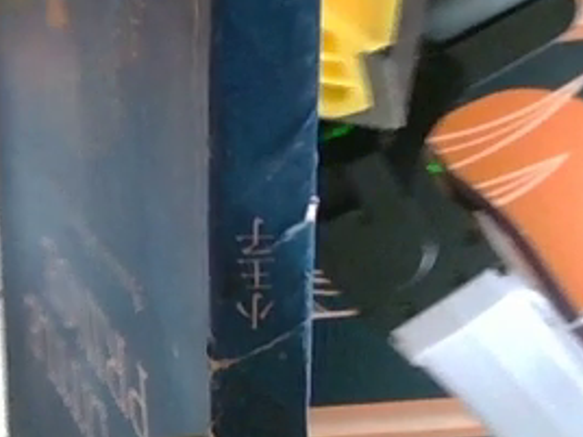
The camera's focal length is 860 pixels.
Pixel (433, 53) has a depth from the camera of 31 centimeters.
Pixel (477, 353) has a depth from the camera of 36 centimeters.
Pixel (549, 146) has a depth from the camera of 69 centimeters.
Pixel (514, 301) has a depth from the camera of 35 centimeters.
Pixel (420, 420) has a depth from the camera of 76 centimeters.
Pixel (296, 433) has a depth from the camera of 7 centimeters.
